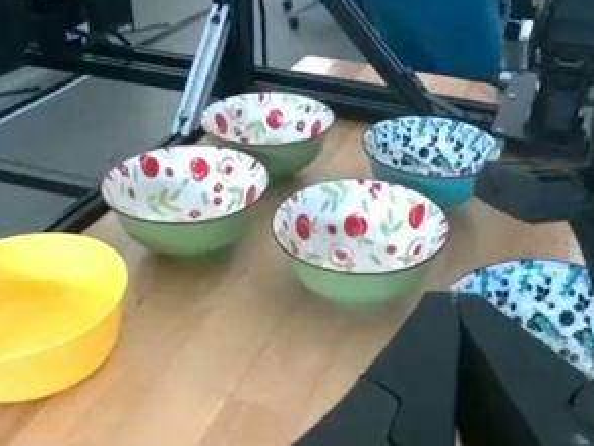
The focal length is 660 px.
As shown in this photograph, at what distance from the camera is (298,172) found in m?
0.63

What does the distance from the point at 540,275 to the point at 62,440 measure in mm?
291

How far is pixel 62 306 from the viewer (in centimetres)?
45.3

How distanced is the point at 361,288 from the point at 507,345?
1.176ft

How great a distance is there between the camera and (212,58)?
0.75 metres

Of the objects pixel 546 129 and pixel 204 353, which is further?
pixel 546 129

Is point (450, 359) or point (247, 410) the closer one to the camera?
point (450, 359)

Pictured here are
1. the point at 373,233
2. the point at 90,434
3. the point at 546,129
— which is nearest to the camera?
the point at 90,434

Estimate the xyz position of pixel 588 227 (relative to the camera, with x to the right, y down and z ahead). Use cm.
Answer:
(14.6, 0.2, 32.0)

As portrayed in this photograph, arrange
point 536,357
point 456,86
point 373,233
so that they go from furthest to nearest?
point 456,86, point 373,233, point 536,357

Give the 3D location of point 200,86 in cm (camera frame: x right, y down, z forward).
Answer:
(-10.0, -14.5, 73.5)

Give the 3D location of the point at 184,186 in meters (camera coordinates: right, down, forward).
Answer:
(-0.089, -0.030, 0.564)

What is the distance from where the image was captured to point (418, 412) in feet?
0.22

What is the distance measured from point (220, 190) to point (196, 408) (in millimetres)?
218

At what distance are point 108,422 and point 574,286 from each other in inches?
11.25

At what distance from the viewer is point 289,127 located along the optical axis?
2.206 ft

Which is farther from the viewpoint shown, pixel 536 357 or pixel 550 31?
pixel 550 31

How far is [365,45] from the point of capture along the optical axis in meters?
0.72

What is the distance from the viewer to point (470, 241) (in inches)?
21.47

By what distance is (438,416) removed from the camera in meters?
0.07

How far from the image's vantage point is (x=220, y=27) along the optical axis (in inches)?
29.48

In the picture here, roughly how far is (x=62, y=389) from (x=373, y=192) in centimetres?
25.5

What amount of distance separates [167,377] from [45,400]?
0.216 feet
